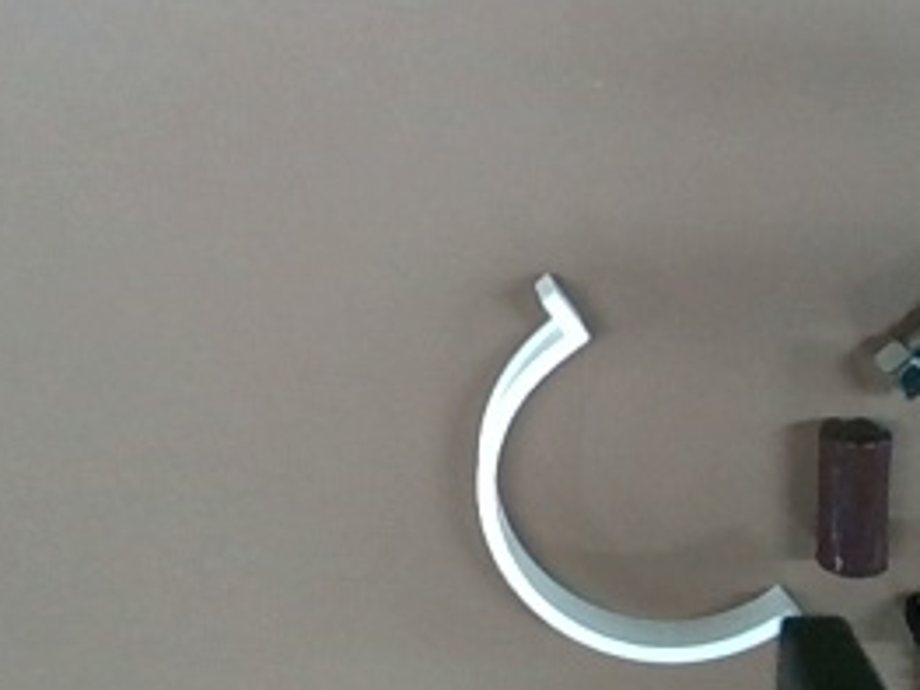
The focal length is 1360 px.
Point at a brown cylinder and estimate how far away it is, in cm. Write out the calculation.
Location: (851, 443)
Opposite edges: (851, 576), (856, 418)
Size in the image = √((856 − 851)² + (576 − 418)²) = 158 px
Real size ≈ 6.6 cm
Depth = focal length × real size / size in the image = 1360 × 6.6 / 158 = 56.8 cm
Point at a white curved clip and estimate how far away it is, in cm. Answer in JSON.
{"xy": [743, 628], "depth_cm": 58.2}
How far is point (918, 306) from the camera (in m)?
0.57
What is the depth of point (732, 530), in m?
0.59
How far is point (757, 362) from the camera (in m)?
0.58
